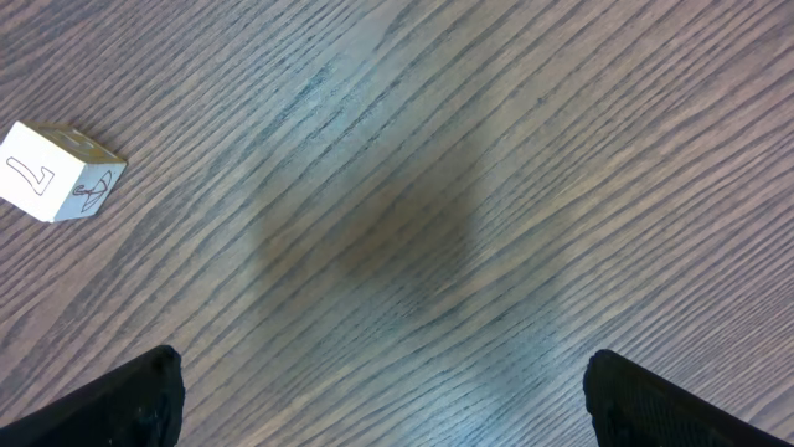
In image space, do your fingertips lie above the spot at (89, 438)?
yes
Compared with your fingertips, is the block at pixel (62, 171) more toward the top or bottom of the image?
top
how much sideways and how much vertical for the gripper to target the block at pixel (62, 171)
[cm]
left: 13.4, up: 2.3
